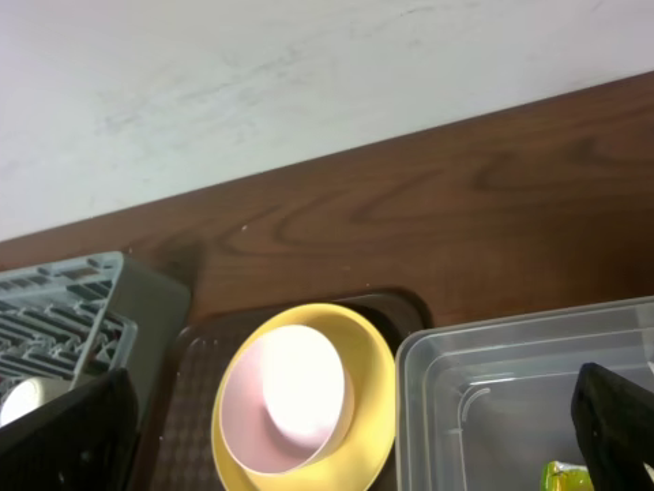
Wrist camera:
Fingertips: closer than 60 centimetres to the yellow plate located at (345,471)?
Yes.

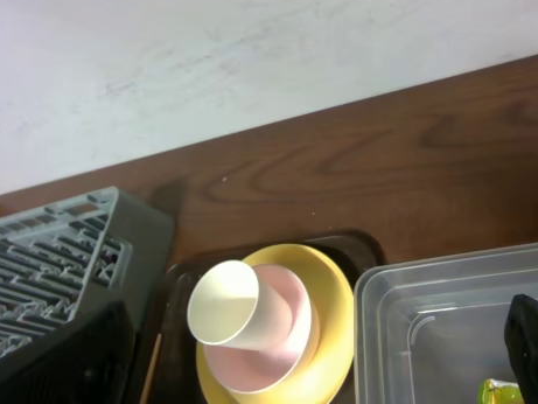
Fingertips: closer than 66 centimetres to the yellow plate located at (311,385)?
Yes.

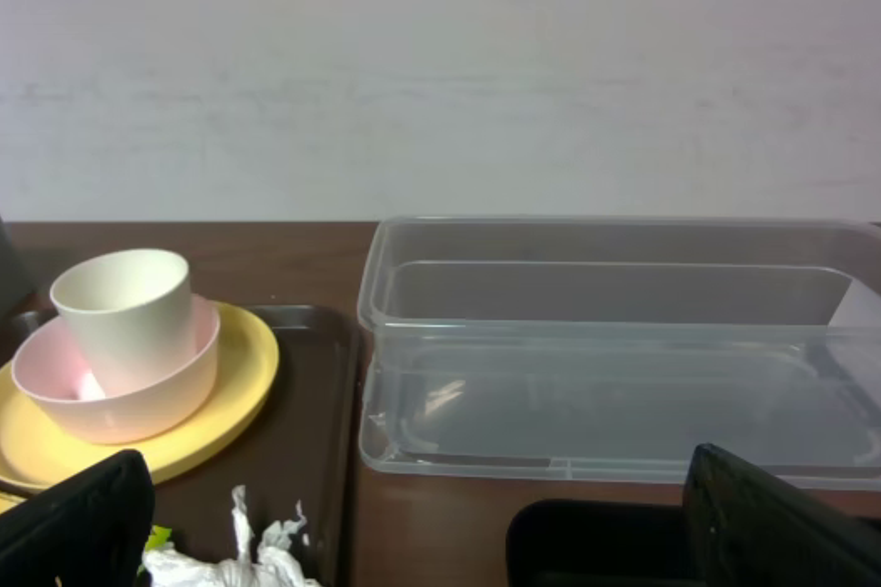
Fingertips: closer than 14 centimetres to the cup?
No.

